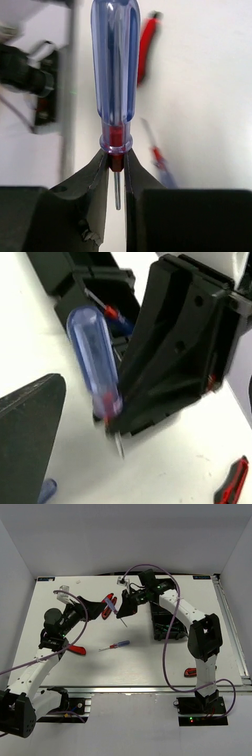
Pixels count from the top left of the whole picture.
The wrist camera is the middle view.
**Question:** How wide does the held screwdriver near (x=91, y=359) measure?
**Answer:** 2.1 centimeters

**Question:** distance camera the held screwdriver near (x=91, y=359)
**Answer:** 20.5 centimeters

